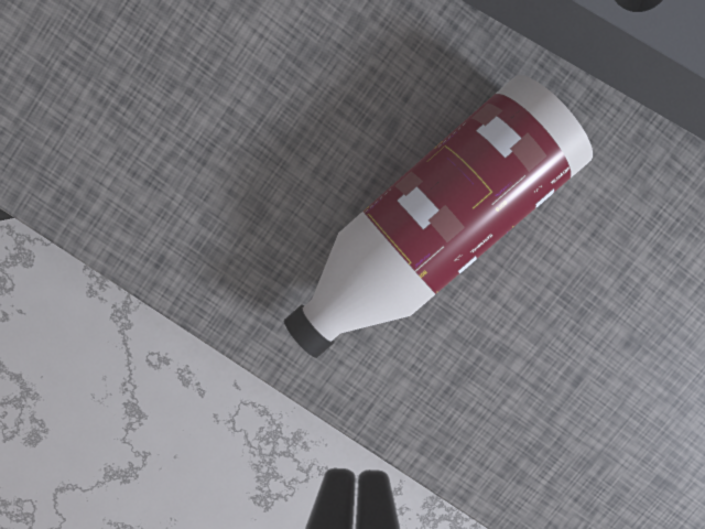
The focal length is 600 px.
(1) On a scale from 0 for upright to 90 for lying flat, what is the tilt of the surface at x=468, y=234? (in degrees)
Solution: 69
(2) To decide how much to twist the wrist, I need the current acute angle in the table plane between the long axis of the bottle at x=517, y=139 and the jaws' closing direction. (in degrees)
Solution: 43
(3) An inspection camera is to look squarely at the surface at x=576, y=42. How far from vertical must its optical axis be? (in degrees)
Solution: 90
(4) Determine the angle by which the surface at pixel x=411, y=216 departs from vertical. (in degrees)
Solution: 60
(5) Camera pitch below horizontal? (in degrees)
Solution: 80
